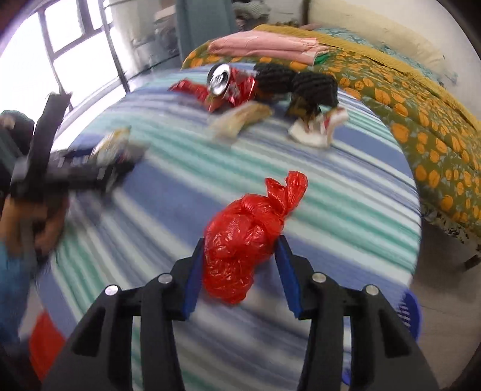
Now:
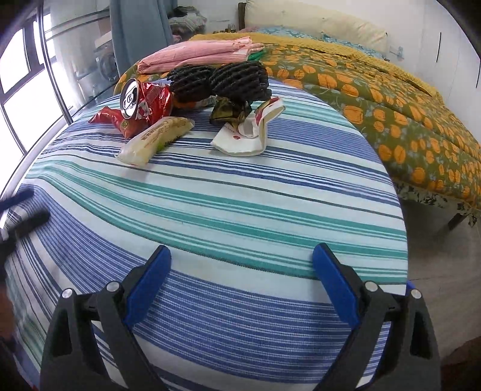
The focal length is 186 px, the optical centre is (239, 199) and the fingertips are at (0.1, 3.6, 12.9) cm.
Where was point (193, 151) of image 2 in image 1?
[271, 134]
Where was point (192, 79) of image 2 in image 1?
[277, 76]
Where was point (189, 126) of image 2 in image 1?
[269, 113]
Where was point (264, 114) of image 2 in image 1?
[331, 119]
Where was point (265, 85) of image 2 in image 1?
[335, 95]
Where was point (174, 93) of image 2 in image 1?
[259, 83]
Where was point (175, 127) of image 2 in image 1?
[258, 111]
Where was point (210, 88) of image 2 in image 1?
[292, 88]
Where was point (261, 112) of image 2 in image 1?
[330, 117]
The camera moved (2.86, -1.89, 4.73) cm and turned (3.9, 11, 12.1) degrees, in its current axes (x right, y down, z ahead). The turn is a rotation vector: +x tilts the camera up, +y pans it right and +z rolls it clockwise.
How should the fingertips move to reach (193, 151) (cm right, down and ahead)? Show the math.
In image 1: (271, 134)
Lens distortion: too large to triangulate
Depth ≈ 18.0 cm
Right of the camera ≈ -4.7 cm
Down from the camera ≈ -4.9 cm
From the fingertips = (right, down, depth) − fingertips = (-4.7, -4.9, 18.0) − (0.1, 3.6, 12.9) = (-4.8, -8.5, 5.1) cm
Between the fingers? no
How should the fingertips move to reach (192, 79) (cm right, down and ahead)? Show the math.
In image 1: (277, 76)
Lens distortion: too large to triangulate
Depth ≈ 16.9 cm
Right of the camera ≈ -5.3 cm
Down from the camera ≈ -13.2 cm
From the fingertips = (right, down, depth) − fingertips = (-5.3, -13.2, 16.9) − (0.1, 3.6, 12.9) = (-5.4, -16.8, 4.0) cm
Between the fingers? no
